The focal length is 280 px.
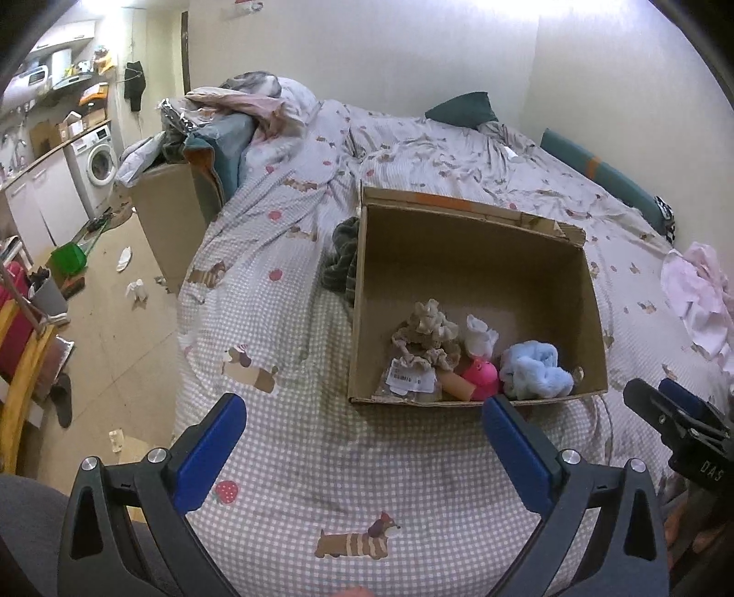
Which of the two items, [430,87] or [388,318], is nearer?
[388,318]

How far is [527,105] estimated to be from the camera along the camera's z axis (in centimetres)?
128.9

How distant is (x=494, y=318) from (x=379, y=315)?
0.508ft

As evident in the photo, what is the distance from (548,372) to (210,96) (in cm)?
91.9

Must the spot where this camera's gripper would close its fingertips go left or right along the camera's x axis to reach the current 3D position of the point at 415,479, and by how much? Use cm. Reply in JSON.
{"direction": "right", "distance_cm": 5.0}

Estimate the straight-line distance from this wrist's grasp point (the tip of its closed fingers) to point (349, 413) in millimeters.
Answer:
162

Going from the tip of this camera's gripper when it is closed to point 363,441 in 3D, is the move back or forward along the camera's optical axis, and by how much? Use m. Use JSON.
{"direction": "forward", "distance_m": 0.122}

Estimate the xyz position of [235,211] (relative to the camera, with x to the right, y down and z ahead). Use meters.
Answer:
(-0.247, -0.193, 0.478)

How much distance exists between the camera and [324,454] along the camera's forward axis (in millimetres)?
239

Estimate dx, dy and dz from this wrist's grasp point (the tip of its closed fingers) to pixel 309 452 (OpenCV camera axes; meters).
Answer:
(-0.051, 0.097, 0.110)

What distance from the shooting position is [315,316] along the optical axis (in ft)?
1.19

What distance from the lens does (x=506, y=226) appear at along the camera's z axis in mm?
272

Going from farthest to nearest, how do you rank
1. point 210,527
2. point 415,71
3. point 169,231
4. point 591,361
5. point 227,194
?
1. point 415,71
2. point 169,231
3. point 227,194
4. point 591,361
5. point 210,527

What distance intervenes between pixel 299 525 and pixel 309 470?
56mm

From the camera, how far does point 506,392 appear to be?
0.29 metres

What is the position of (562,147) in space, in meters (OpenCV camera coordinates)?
(1.072, -0.890, 1.050)

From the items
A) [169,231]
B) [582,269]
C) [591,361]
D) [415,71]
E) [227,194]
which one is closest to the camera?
[591,361]

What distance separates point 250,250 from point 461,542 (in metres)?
0.50

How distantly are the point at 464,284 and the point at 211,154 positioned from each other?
47.8 cm

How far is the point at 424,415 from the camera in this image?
27.4cm

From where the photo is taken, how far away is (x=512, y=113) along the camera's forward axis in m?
1.35

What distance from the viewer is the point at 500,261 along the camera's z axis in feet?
1.10

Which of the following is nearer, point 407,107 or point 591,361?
point 591,361

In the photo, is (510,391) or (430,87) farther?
(430,87)

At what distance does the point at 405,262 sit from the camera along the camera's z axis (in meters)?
0.36

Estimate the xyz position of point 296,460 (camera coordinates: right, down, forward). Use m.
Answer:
(-0.065, 0.142, 0.239)

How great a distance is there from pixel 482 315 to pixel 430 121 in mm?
1354
